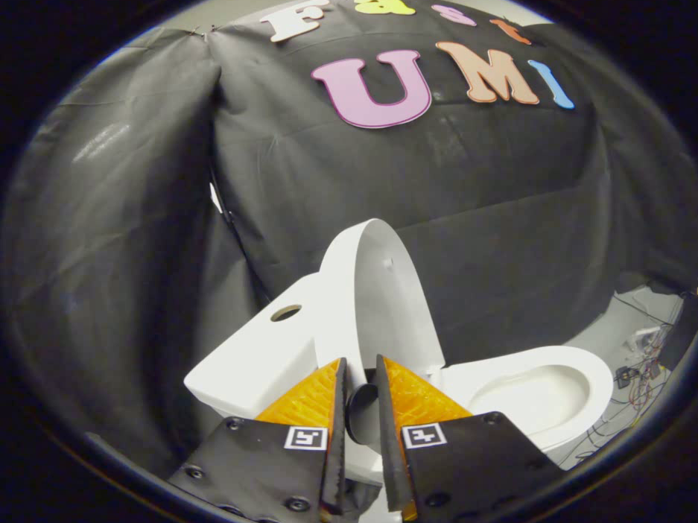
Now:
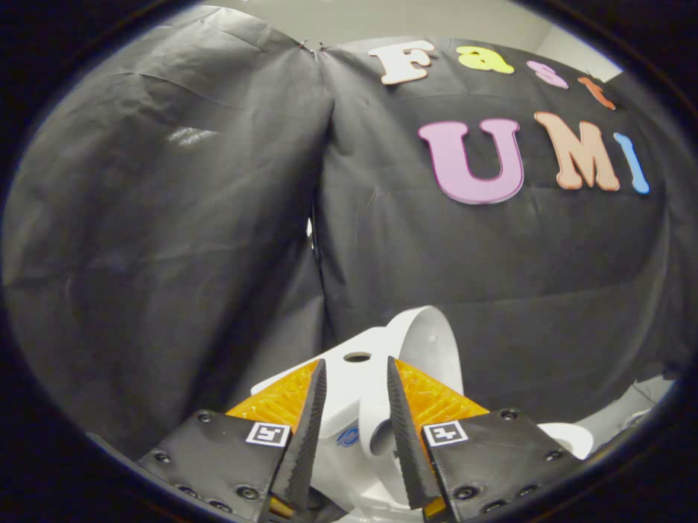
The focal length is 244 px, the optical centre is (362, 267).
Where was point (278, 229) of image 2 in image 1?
[171, 200]
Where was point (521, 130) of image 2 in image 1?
[423, 57]
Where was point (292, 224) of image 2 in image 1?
[191, 193]
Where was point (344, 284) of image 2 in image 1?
[262, 238]
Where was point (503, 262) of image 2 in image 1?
[428, 181]
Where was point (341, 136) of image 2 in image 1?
[231, 97]
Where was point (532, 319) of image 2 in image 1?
[476, 235]
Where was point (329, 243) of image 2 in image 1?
[235, 201]
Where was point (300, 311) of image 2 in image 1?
[225, 280]
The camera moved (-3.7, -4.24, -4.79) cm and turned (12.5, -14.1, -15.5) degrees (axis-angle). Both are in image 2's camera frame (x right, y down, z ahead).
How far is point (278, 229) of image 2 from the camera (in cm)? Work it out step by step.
Same point in image 1: (171, 200)
Lens distortion: too large to triangulate
Estimated depth: about 50.3 cm
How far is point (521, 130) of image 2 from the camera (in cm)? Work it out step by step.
Same point in image 1: (423, 57)
Lens distortion: too large to triangulate
Estimated depth: about 49.9 cm
